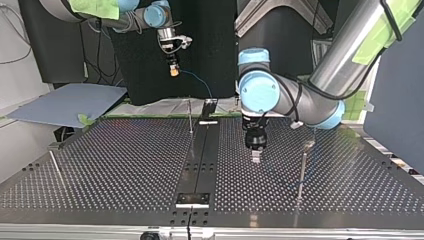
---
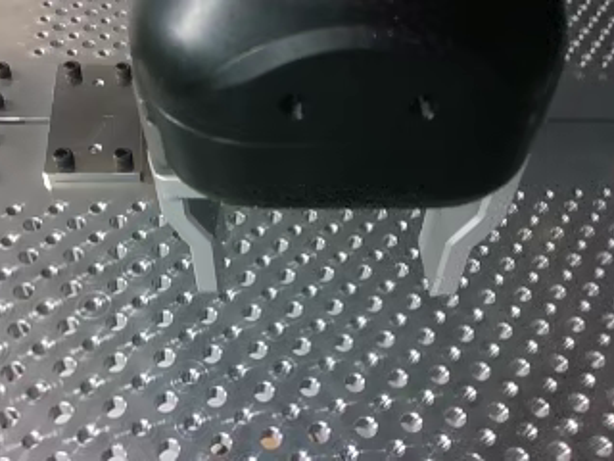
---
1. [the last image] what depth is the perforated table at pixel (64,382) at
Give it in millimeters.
From where the picture was taken, the perforated table at pixel (64,382) is about 231 mm away.
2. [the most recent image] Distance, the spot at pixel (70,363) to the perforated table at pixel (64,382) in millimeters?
Measured point to point, the spot at pixel (70,363) and the perforated table at pixel (64,382) are 9 mm apart.
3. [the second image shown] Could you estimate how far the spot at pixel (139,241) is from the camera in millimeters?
From the lens, the spot at pixel (139,241) is about 287 mm away.
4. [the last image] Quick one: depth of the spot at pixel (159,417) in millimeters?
The camera's distance to the spot at pixel (159,417) comes out to 228 mm.
